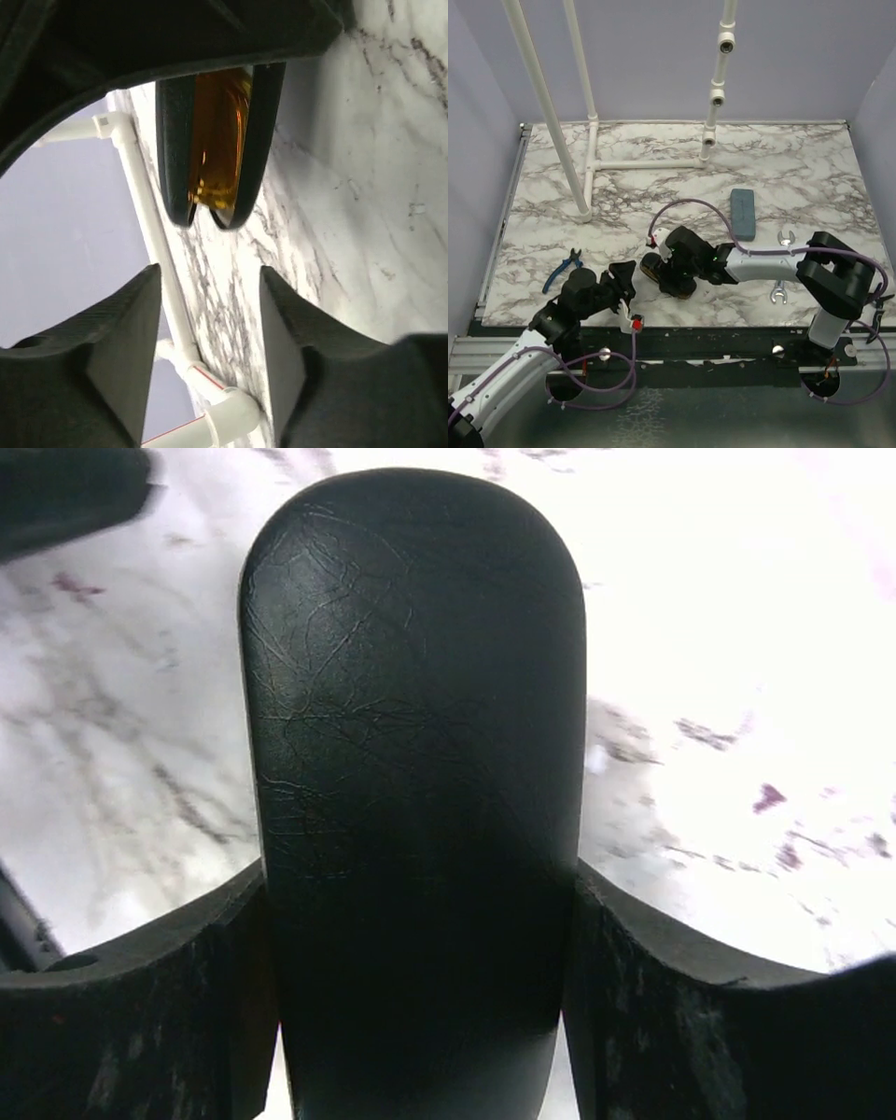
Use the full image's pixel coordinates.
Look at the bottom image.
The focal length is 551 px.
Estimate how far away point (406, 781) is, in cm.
9.3
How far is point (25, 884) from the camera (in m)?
0.17
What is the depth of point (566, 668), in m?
0.10
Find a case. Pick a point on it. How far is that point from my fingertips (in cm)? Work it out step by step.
Where the fingertips would meet: pixel (430, 859), depth: about 14.9 cm
Case: pixel (413, 729), depth: about 9.2 cm
Ahead = object depth - fingertip depth = 9.2 - 14.9 = -5.7 cm
Right of the fingertips: about -0.1 cm
Down from the fingertips: about -2.9 cm
Distance = sqrt(ahead^2 + right^2 + down^2) = sqrt((-5.7)^2 + (-0.1)^2 + (-2.9)^2) = 6.4 cm
